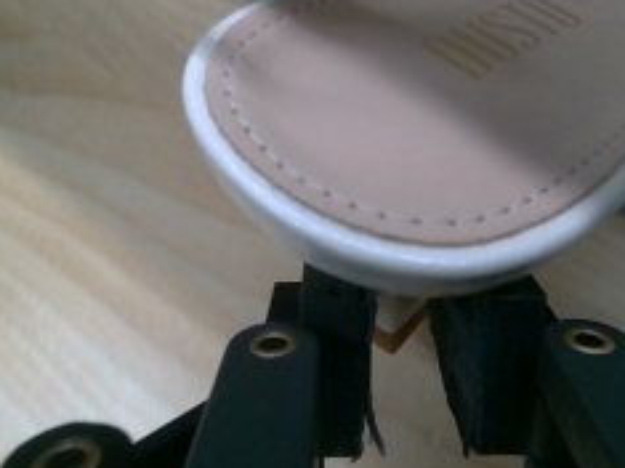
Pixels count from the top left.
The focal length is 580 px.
Tell me: the point at column 128, row 206 or the point at column 551, row 352, which is nearer the camera?

the point at column 551, row 352

Looking at this photo, what's the depth of the point at column 75, row 309? (in cm) Don't use digits.

sixteen centimetres

Depth reading at the point at column 78, row 155? (in cm) Don't use digits.

eighteen centimetres

What is the distance between the camera and the point at column 621, row 360? (in cm) Don't use digits.

seven centimetres

Between the point at column 621, row 360 and the point at column 75, row 309, what's the distance? (in cm) Don't use digits.

thirteen centimetres

distance camera the point at column 6, row 283
(in cm) Don't use digits.

sixteen centimetres

Please report the distance between the lens and the point at column 128, row 134. (in cm) Don't use digits.

eighteen centimetres

I want to know how far the point at column 551, row 352 is from the point at column 78, row 155. (in cm) Don't use digits.

fifteen centimetres

